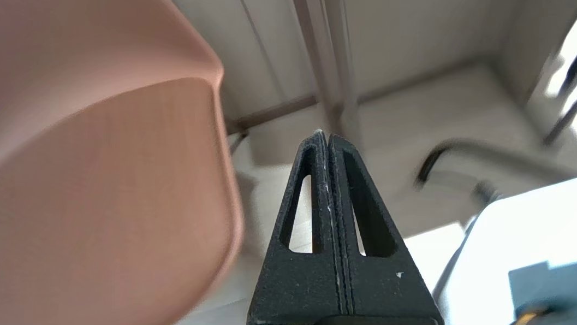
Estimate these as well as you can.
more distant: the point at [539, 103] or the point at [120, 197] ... the point at [539, 103]
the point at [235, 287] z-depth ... 0.916 m
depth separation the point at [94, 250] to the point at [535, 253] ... 0.075 m
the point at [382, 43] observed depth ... 0.854 m
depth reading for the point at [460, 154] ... 0.897 m
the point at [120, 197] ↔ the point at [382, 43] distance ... 0.679 m
